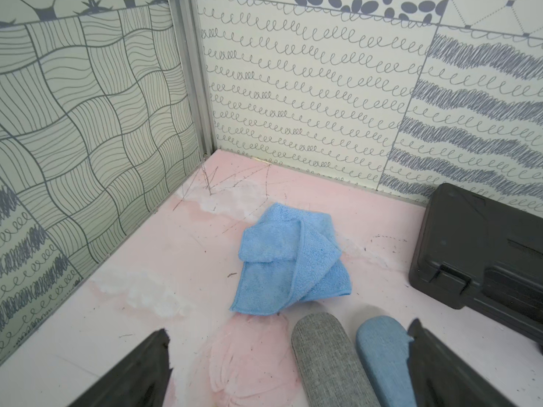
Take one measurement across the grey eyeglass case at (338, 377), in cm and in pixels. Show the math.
True size ≈ 6.2 cm
Opposite edges: (305, 392), (362, 367)
Size in the image = √((362 − 305)² + (392 − 367)²) = 62 px
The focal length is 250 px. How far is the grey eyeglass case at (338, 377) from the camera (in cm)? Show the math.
Depth = focal length × true size / size in the image = 250 × 6.2 / 62 = 25.0 cm
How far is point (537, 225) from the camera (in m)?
0.362
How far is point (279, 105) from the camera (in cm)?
48.3
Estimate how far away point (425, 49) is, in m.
0.356
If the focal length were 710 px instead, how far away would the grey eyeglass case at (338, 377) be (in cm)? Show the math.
Depth = focal length × true size / size in the image = 710 × 6.2 / 62 = 71.0 cm
